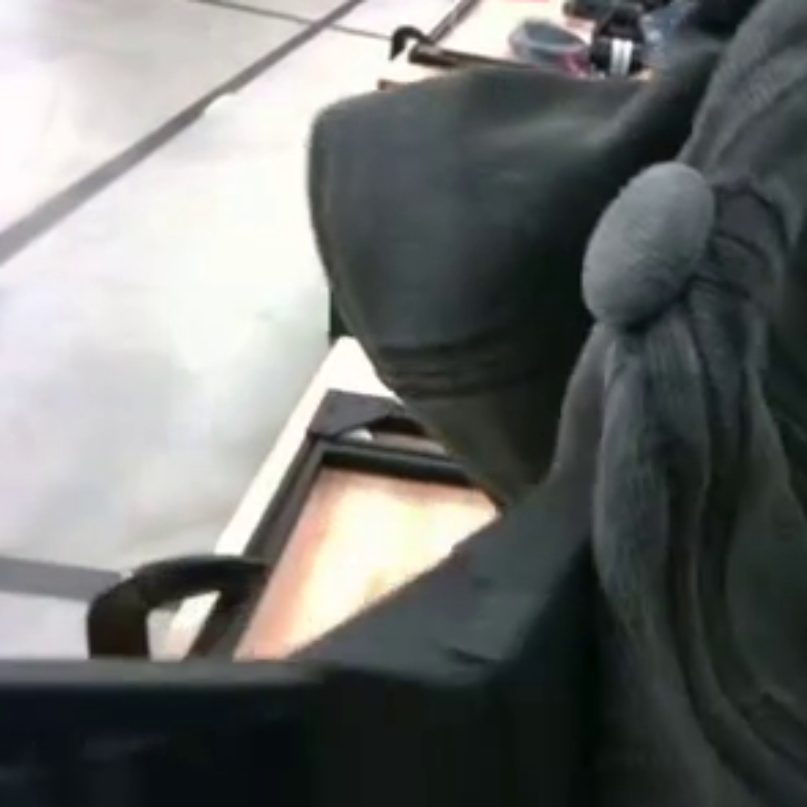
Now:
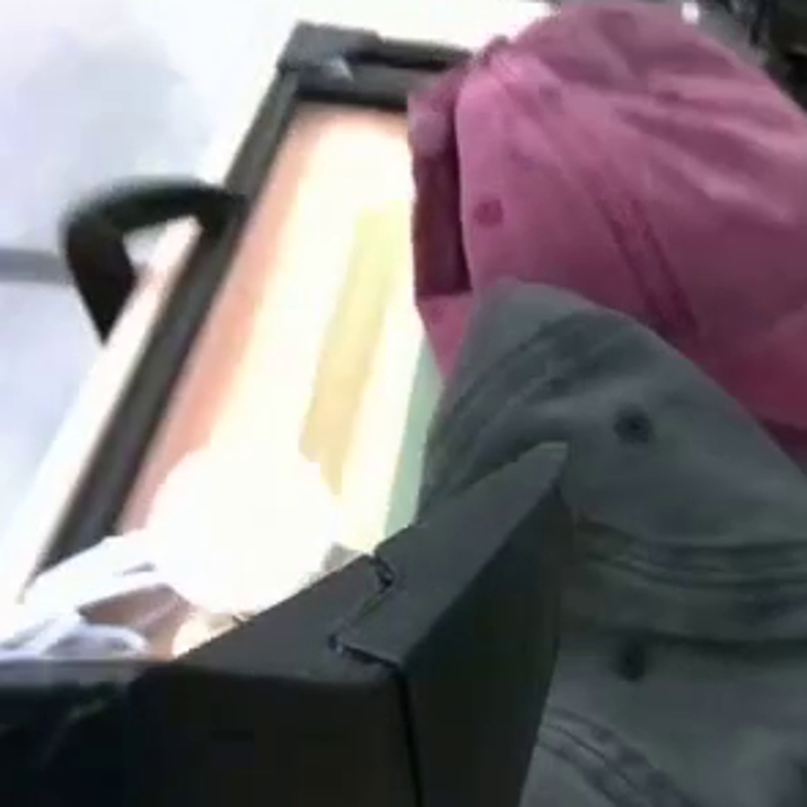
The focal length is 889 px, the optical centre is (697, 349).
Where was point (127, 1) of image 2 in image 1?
[152, 315]
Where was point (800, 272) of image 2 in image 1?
hidden
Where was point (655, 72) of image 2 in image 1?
hidden
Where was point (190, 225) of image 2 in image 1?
[211, 598]
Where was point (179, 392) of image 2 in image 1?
hidden
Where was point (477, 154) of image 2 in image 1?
hidden
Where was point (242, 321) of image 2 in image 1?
hidden
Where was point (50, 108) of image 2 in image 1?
[59, 413]
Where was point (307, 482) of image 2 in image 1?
out of view
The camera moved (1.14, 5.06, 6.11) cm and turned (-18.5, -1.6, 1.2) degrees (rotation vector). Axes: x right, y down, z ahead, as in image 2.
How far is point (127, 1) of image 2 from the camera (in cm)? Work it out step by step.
Same point in image 1: (152, 315)
Lens distortion: too large to triangulate
Depth: about 201.9 cm
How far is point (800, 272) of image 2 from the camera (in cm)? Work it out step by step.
Same point in image 1: hidden, so can't triangulate
Depth: about 29.9 cm
